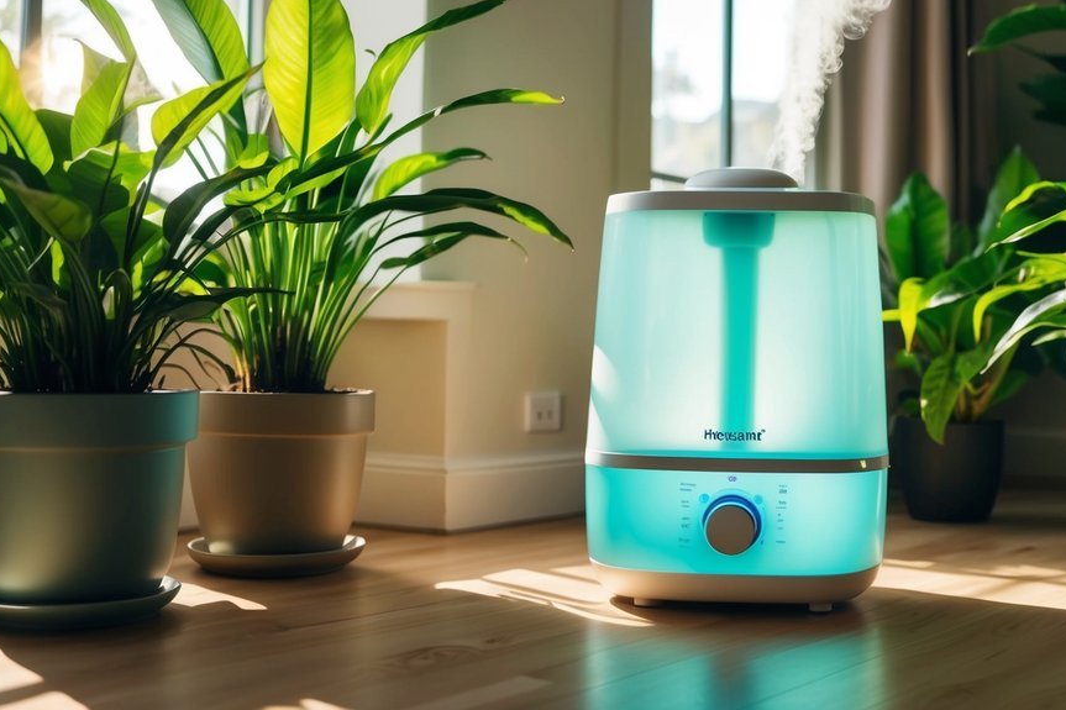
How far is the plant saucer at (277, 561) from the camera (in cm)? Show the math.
Edges: (187, 554), (363, 551)
Real size ≈ 24.6 cm
Size in the image = √((363 − 187)² + (554 − 551)²) = 176 px
Focal length ≈ 1390 px
Depth = focal length × real size / size in the image = 1390 × 24.6 / 176 = 194.3 cm
